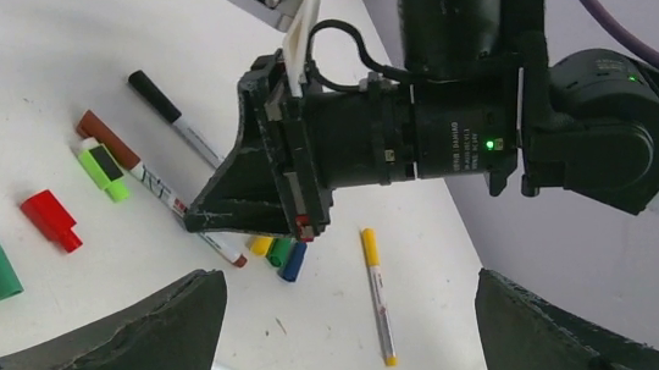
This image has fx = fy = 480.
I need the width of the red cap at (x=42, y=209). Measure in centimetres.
About 1.6 centimetres.
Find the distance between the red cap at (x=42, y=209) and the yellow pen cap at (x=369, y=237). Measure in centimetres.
About 31.6 centimetres.
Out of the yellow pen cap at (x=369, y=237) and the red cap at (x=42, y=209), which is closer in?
The red cap.
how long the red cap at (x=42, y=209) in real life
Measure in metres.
About 0.033 metres.
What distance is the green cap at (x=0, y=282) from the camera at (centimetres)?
About 21.8 centimetres.
